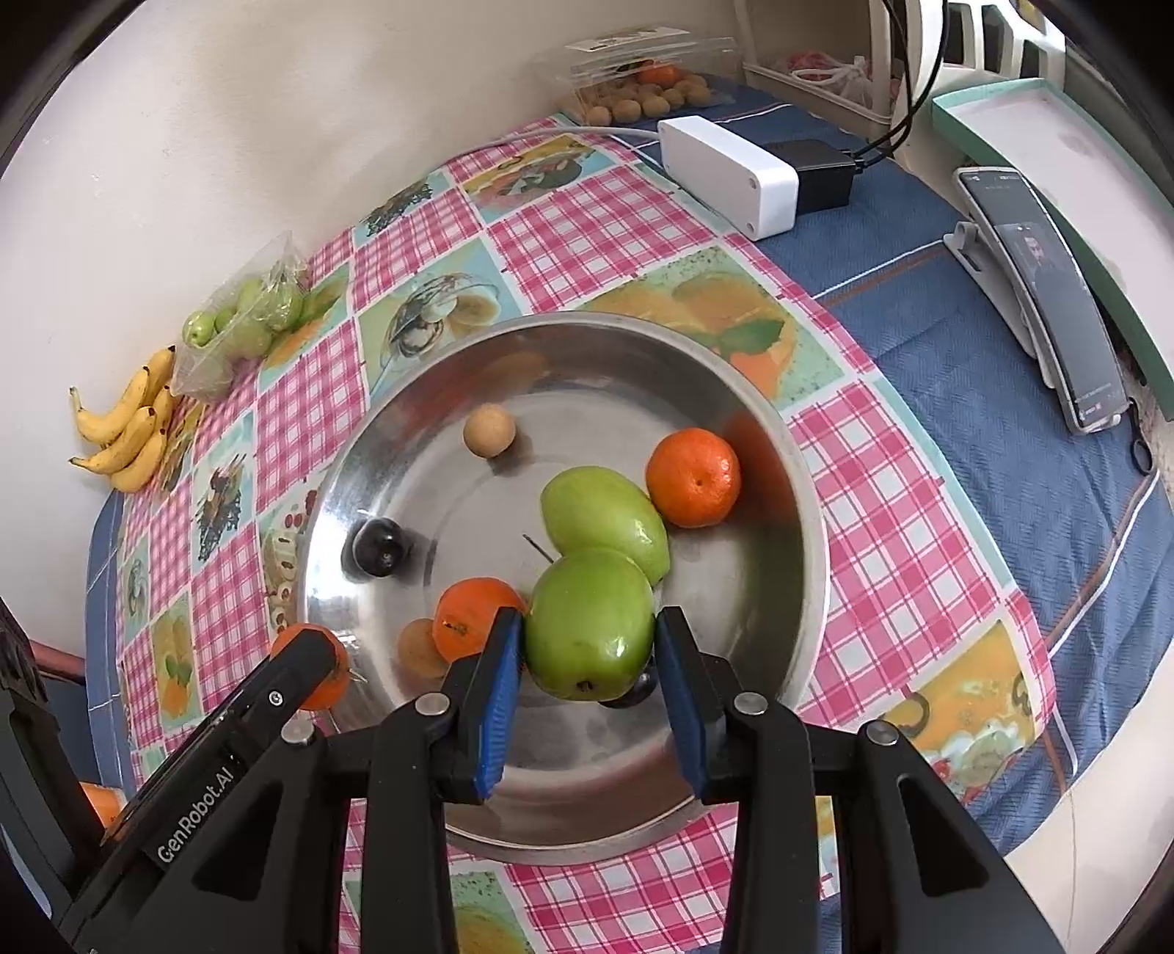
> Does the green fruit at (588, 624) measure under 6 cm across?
yep
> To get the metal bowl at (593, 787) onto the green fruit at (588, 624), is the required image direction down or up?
up
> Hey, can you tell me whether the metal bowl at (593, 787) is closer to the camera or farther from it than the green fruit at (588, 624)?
farther
